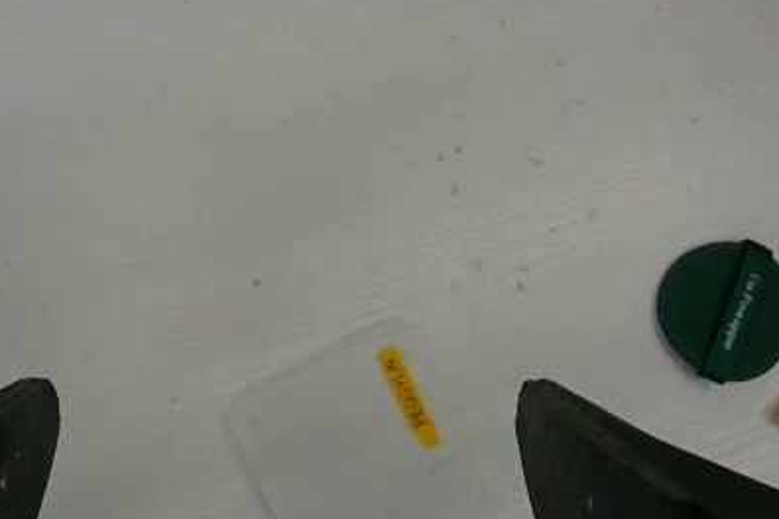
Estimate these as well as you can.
Seen from the camera, which direction should I sweep my arm to get from the dark green disc at <732, 313> over to the flat white square at <349, 468>: right or left?
left

If you're looking at the flat white square at <349, 468> in the image and want to look at the dark green disc at <732, 313> next, which way do you shift your gaze, left or right?
right

Picture a shutter sliding down over the image from the top. Which gets covered first: the flat white square at <349, 468> or the dark green disc at <732, 313>?
the dark green disc

